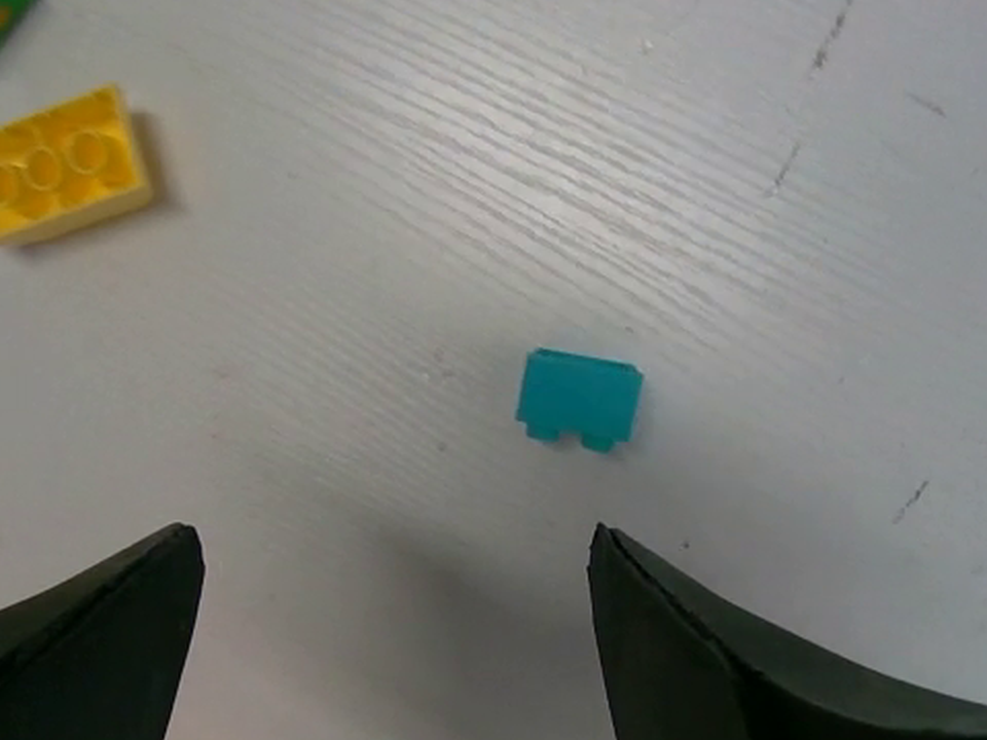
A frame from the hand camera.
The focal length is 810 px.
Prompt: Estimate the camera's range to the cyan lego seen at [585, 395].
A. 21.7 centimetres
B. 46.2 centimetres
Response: A. 21.7 centimetres

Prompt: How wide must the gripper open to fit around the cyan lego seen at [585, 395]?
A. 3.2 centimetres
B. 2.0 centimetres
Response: B. 2.0 centimetres

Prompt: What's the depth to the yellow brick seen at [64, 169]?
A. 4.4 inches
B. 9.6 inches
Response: B. 9.6 inches

